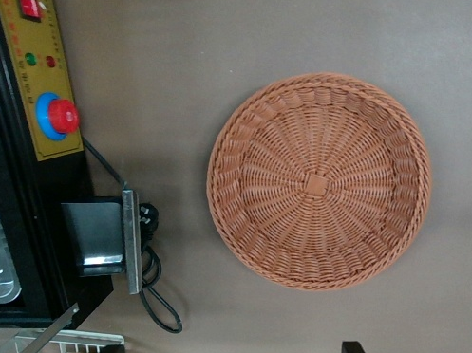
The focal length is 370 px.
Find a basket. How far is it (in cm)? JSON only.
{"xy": [320, 171], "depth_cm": 51.5}
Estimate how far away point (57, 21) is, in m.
0.47
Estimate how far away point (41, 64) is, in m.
0.44
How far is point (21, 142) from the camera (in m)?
0.42
